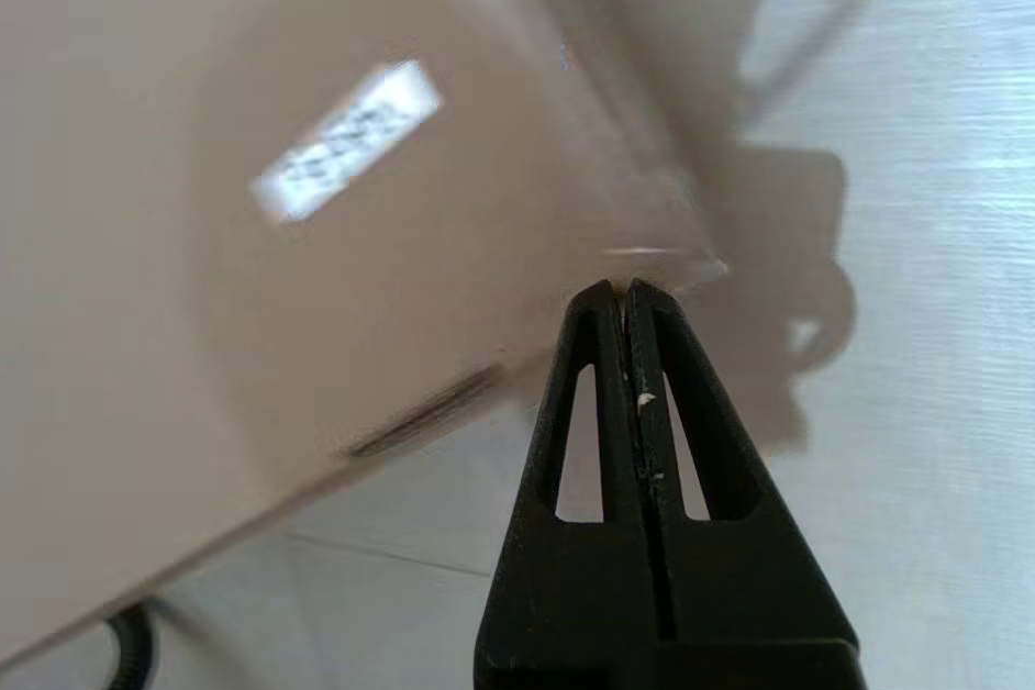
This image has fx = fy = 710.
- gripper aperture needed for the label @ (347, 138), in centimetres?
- 2.1 cm.
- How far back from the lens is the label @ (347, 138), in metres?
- 0.215 m.
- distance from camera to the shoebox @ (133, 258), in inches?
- 10.5 in.
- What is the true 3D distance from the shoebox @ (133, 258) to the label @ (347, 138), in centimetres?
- 11.5 cm.
